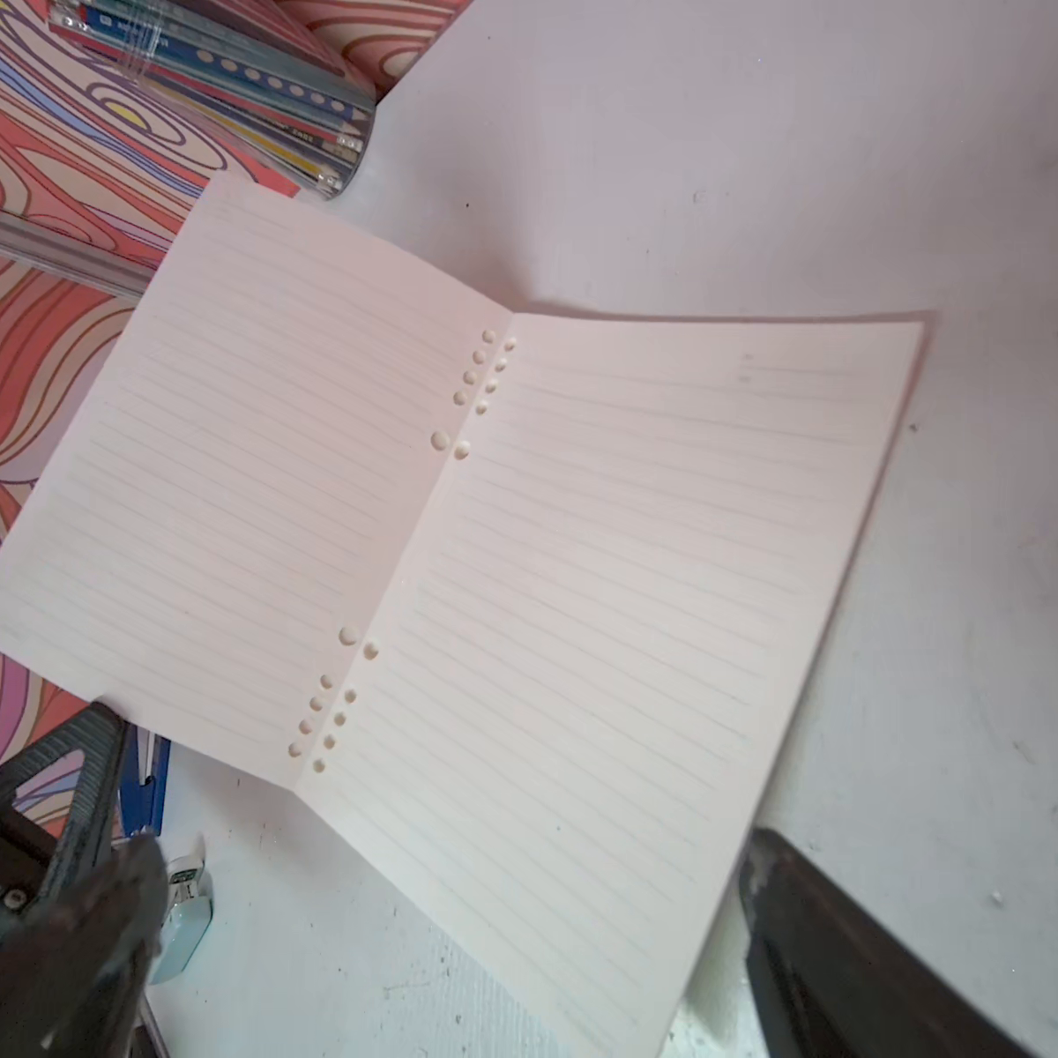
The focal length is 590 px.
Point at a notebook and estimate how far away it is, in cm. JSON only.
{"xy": [423, 545], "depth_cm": 27.5}
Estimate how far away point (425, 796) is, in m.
0.265
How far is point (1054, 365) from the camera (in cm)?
13.4
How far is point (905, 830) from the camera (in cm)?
14.3
